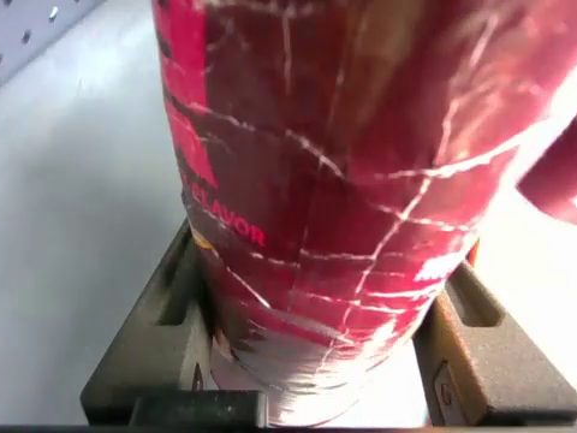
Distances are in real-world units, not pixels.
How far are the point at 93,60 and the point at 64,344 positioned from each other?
16.3cm

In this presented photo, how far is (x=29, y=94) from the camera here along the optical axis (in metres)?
0.21

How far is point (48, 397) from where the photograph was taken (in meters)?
0.15

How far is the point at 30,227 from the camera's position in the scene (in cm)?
18.9

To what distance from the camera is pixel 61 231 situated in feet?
0.63

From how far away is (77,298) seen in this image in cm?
17.5

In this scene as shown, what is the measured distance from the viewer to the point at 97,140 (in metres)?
0.22

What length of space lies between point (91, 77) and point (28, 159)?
0.06 meters

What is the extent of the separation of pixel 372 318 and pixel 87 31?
0.25 metres

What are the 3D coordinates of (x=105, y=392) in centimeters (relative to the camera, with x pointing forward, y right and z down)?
(6.5, -3.0, 2.9)

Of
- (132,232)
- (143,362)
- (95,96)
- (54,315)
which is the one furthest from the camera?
(95,96)

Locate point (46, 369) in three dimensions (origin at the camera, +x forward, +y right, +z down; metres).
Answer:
(0.159, -0.099, 0.063)

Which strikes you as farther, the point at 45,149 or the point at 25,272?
the point at 45,149

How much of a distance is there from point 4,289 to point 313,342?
0.16m

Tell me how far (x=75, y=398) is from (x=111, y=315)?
0.113 ft

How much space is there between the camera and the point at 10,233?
18.5cm

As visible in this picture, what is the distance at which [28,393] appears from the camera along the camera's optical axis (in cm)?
15.4

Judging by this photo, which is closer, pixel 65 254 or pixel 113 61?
pixel 65 254

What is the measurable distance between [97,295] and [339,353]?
13.8cm

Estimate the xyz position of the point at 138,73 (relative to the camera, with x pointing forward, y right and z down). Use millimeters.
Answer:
(251, -94, -90)

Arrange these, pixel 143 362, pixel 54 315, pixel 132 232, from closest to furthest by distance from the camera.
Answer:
pixel 143 362
pixel 54 315
pixel 132 232

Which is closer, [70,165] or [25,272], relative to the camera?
[25,272]

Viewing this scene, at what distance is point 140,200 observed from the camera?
205 mm
